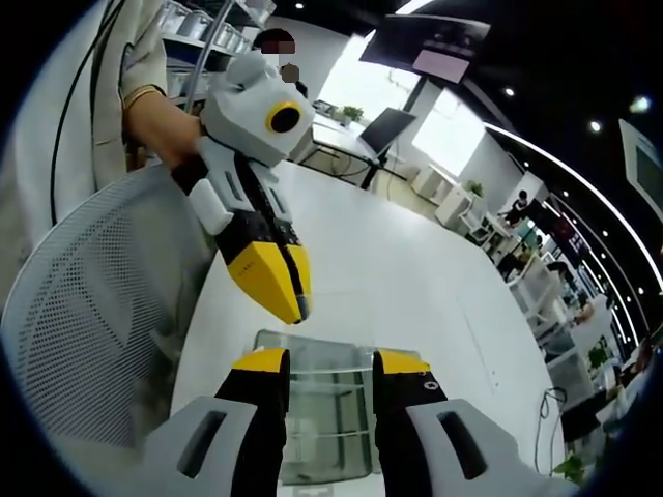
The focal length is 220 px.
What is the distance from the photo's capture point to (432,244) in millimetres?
705

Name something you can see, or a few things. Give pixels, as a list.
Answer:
- box (312,347)

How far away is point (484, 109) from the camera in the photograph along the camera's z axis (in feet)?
11.430

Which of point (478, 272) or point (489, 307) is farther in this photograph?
point (478, 272)

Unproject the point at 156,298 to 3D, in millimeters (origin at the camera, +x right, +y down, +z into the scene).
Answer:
(-210, 55, 197)

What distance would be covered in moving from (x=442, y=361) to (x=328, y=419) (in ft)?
0.819

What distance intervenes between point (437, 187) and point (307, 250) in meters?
4.718

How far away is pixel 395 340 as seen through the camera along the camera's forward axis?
0.334 metres

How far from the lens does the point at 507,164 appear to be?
162.96 inches

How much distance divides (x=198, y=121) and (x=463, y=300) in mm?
668

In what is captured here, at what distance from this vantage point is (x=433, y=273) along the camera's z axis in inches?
21.87

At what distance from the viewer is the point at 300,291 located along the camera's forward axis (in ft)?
0.430

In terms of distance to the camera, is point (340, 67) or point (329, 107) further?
point (340, 67)

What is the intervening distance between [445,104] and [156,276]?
5.671 m

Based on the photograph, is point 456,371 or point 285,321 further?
point 456,371

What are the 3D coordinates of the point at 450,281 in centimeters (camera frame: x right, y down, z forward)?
(34.6, 8.2, 57.4)

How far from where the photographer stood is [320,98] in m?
3.739

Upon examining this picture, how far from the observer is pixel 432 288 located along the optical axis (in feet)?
1.643
